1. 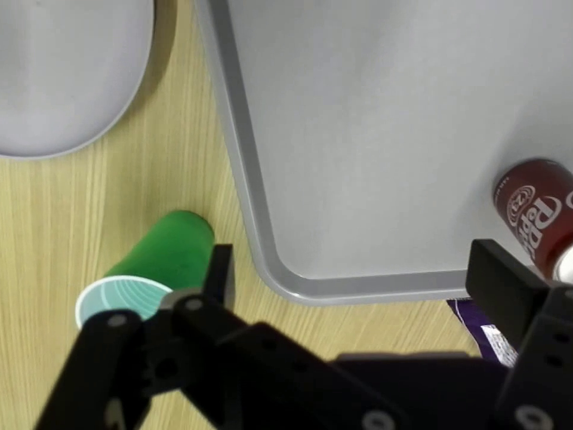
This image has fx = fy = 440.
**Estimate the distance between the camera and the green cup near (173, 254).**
322 millimetres.

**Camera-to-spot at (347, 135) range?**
343 millimetres.

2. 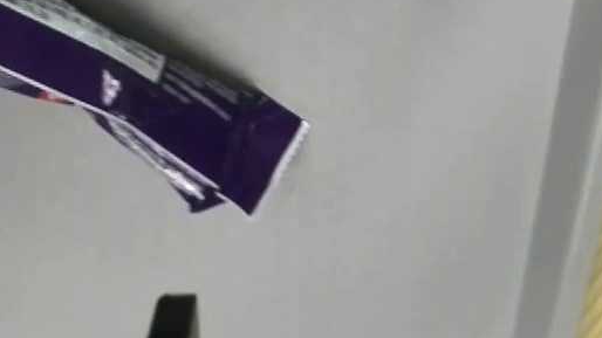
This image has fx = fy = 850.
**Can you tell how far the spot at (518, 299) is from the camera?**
349 millimetres.

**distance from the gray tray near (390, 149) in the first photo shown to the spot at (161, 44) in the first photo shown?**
193 millimetres.

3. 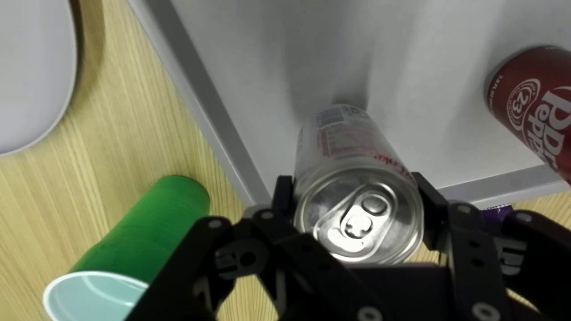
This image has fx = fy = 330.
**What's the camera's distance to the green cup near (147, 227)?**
228 millimetres.

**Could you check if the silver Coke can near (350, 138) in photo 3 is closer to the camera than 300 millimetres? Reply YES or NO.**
YES.

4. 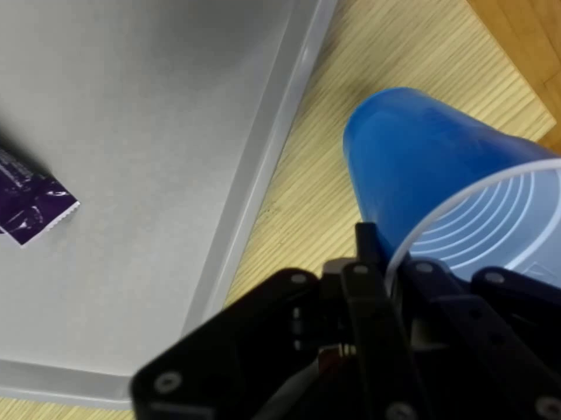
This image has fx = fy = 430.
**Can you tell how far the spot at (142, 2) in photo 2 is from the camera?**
280 millimetres.

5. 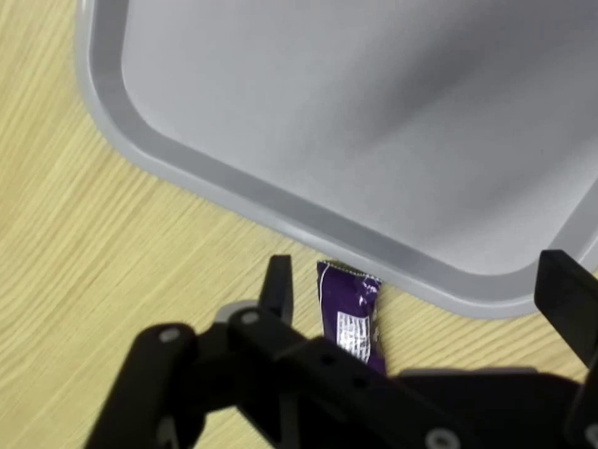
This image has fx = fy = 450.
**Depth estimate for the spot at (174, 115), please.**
277 millimetres.

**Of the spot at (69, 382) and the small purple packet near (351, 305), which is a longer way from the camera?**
The spot at (69, 382).

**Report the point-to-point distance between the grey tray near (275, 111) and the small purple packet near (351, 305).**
120 millimetres.

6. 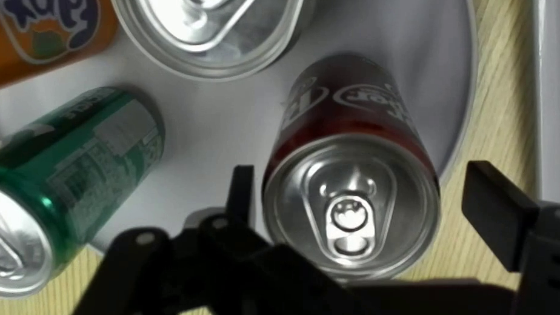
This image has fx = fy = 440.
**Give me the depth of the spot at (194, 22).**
119 millimetres.

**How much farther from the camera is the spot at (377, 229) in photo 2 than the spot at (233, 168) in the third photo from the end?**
54 millimetres.

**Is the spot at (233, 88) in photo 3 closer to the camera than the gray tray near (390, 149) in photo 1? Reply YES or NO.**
YES.

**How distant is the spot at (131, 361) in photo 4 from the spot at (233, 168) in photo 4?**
179 millimetres.

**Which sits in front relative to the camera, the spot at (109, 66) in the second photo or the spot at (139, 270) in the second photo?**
The spot at (109, 66) in the second photo.

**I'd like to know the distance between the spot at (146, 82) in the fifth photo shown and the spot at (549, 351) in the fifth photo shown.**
290 millimetres.

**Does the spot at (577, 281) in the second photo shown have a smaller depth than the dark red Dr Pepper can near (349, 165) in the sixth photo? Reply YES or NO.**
NO.

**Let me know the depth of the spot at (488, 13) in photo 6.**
204 millimetres.

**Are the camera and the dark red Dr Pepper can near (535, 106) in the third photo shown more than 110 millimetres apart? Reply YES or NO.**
YES.

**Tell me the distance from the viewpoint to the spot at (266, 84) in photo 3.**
241 millimetres.

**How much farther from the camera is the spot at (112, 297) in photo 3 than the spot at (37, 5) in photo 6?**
85 millimetres.

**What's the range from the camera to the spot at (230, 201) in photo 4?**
282 millimetres.

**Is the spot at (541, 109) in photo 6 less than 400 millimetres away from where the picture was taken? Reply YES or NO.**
YES.

